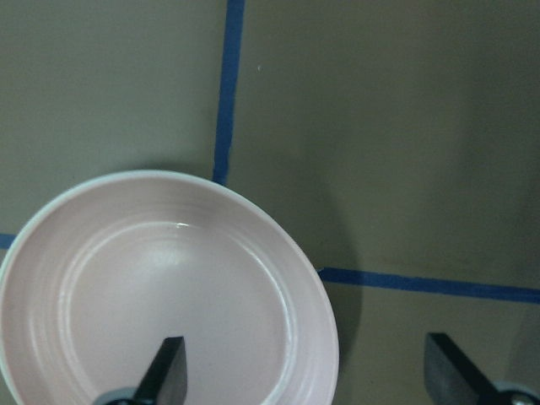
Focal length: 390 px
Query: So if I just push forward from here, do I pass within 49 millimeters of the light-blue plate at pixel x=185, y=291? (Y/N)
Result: I don't see a light-blue plate.
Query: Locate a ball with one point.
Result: This photo doesn't show any ball.
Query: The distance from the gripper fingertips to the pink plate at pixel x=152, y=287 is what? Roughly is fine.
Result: approx. 126 millimeters
